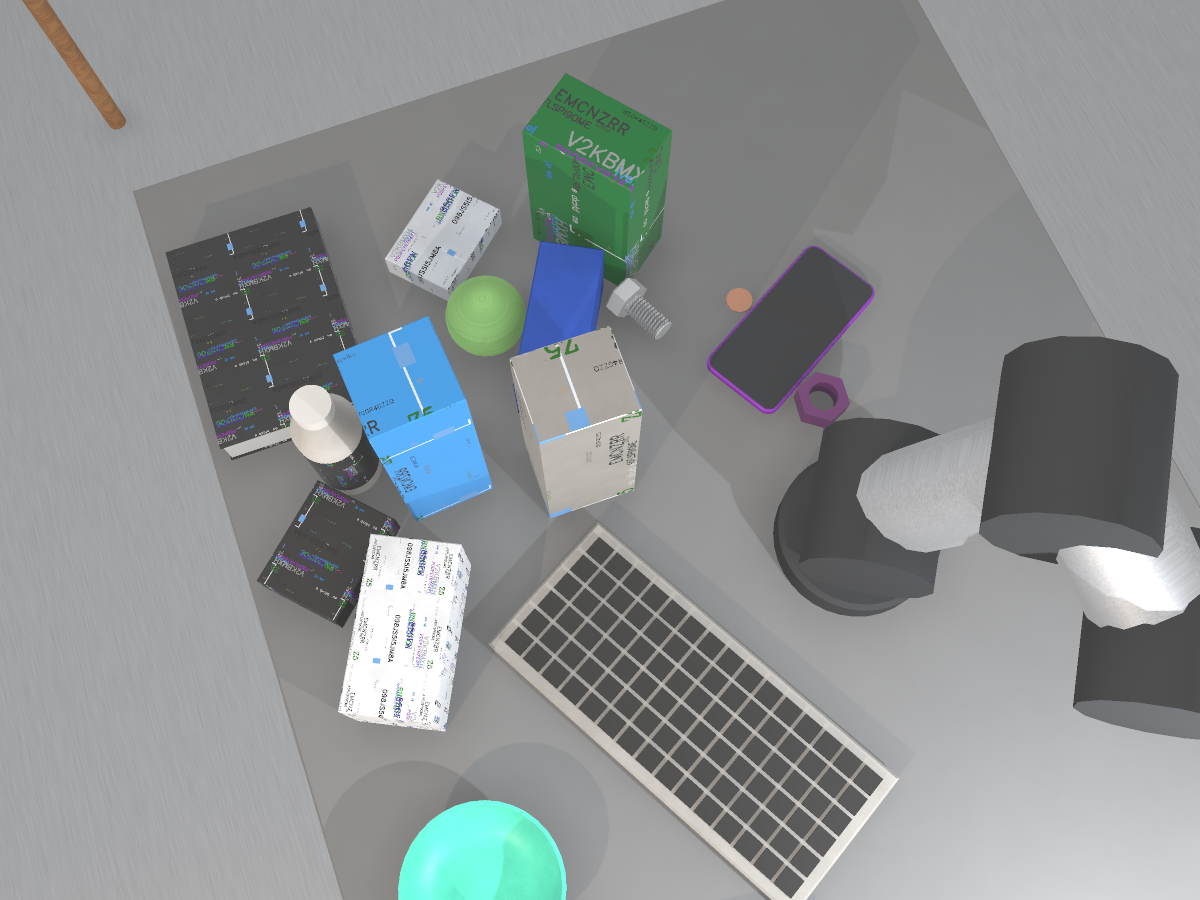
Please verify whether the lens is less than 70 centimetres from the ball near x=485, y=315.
No

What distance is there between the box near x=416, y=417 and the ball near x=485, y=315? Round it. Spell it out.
Twenty centimetres

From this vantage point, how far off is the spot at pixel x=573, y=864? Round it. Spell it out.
Eighty-eight centimetres

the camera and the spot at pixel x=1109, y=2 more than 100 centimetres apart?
Yes

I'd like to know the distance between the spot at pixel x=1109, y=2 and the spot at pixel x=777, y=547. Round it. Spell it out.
One hundred fifty-one centimetres

